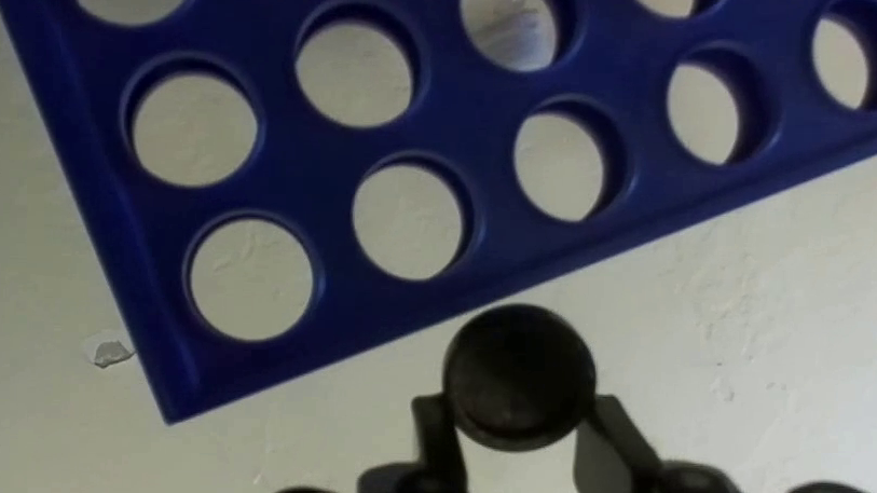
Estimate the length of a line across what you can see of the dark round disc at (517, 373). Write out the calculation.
True size ≈ 3.1 cm
Opposite edges: (496, 308), (542, 447)
Apparent size = √((542 - 496)² + (447 - 308)²) = 146 px
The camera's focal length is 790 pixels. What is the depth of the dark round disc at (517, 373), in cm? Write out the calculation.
Depth = focal length · true size / apparent size = 790 · 3.1 / 146 = 16.8 cm
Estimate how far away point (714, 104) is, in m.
0.359
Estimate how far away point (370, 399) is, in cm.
32.2
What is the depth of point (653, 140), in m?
0.167
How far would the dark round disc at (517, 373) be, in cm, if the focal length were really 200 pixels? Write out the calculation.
Depth = focal length · true size / apparent size = 200 · 3.1 / 146 = 4.2 cm
